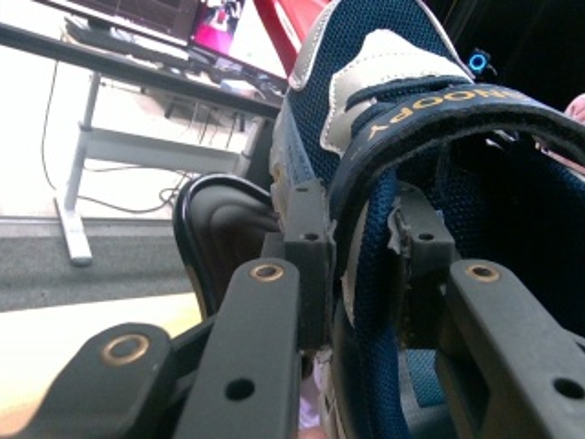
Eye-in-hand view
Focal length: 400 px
Let me know the depth of pixel (94,191). Answer in m. Leave out the unit.
1.975

Of the two, the navy collar near (361,247) and pixel (209,291), which is closest to the camera?
navy collar near (361,247)

In this picture, how far from the camera is pixel (311,203)? Answer in m. Leave out the unit.
0.102

Could you estimate how far pixel (180,317) is from the camera? Answer in m. Leave out the unit.
0.559

Does pixel (364,114) sit beyond the 0.08 meters mark from the camera? Answer yes or no.
Yes

Please tell me the depth of pixel (353,394) as seen from the camera. Answer in m. Leave out the unit.
0.096

Can you measure the navy collar near (361,247) to pixel (94,191)? Answer in m. Leave out the unit.
2.118

What is the true 3D distance from pixel (311,203) to pixel (180,317)? Answer in m. Leave out the unit.
0.504

